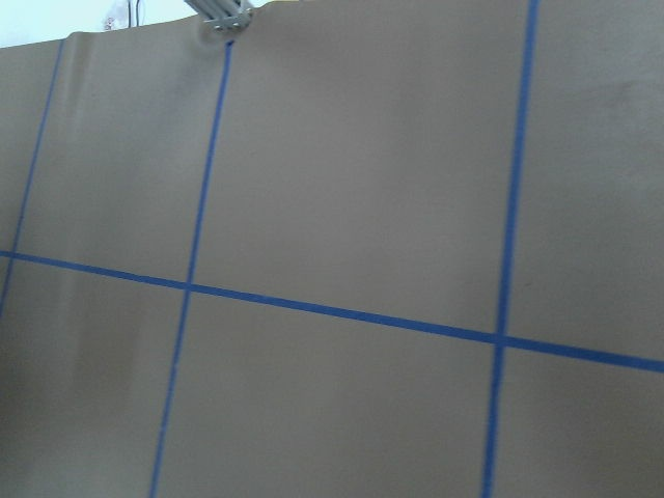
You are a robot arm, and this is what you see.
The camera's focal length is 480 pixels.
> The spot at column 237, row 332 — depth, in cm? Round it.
59
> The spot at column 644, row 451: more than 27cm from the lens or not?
Yes.
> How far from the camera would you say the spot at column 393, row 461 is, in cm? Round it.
48
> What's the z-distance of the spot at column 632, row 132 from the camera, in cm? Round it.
44
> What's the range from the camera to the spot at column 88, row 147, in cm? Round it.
78
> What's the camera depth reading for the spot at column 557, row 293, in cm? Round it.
45
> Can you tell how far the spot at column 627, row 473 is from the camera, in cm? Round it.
40
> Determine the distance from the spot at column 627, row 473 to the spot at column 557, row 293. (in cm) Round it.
16
